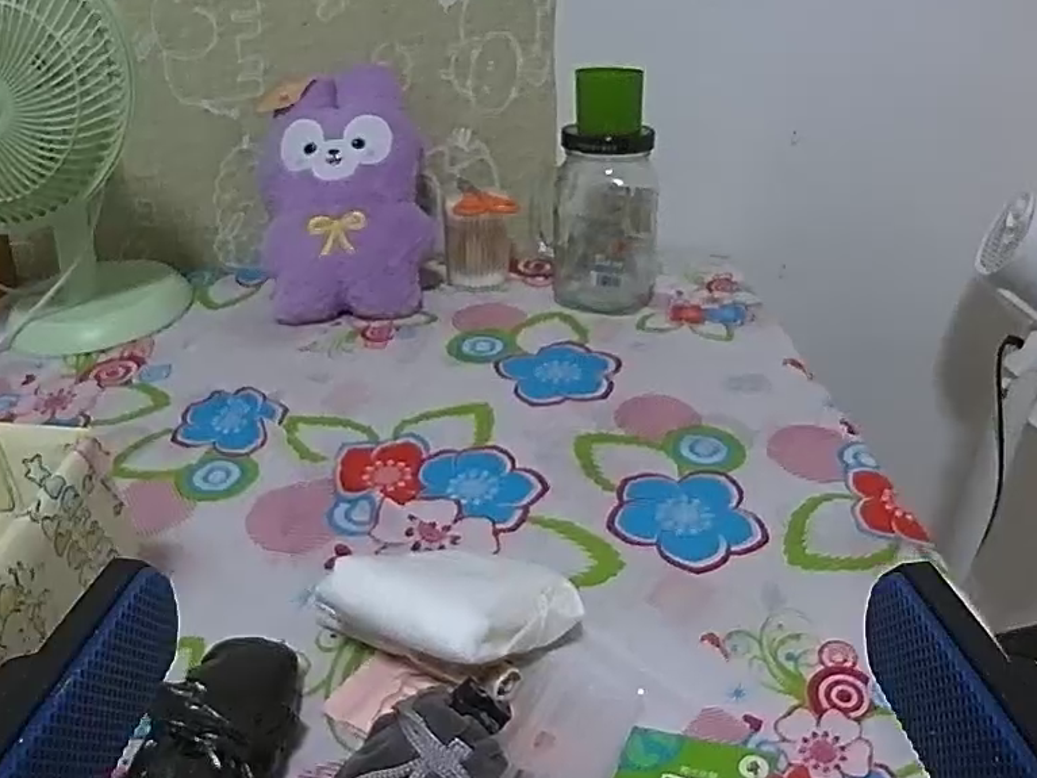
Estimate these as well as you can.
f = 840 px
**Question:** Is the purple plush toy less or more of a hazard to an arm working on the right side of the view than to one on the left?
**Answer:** Less

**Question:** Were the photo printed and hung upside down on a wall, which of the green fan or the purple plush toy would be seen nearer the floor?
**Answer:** The green fan

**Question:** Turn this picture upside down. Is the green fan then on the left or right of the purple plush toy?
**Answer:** Right

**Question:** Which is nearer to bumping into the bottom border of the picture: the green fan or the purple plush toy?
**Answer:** The purple plush toy

